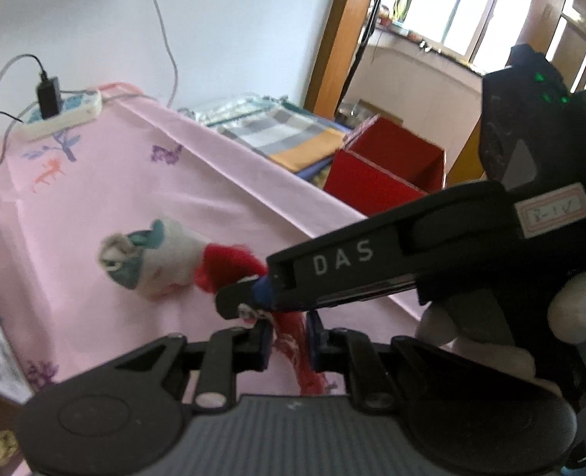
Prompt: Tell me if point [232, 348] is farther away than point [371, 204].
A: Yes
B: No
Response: B: No

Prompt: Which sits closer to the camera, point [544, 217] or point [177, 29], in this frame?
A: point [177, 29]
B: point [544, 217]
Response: B: point [544, 217]

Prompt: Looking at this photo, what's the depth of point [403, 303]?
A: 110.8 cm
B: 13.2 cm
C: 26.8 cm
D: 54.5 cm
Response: C: 26.8 cm

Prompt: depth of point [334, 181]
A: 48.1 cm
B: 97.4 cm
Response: A: 48.1 cm

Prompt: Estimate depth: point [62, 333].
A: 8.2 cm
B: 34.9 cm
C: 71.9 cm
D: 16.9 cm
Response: D: 16.9 cm

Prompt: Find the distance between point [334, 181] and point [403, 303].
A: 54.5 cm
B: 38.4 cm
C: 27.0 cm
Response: C: 27.0 cm

